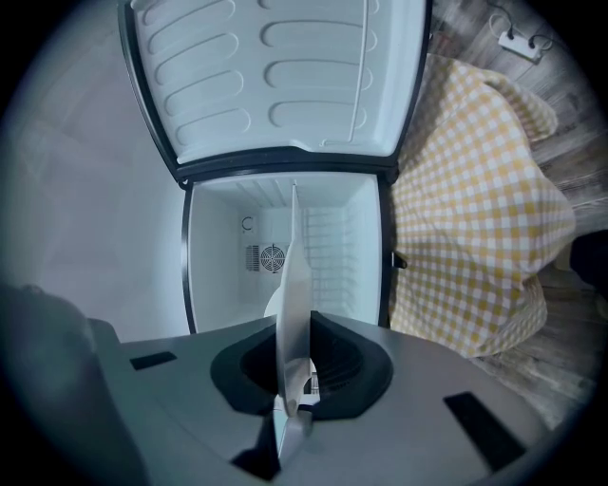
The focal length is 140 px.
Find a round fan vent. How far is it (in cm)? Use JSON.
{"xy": [272, 256], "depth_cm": 46.9}
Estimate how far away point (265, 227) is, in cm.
48.0
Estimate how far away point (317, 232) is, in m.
0.478
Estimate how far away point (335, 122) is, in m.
0.179
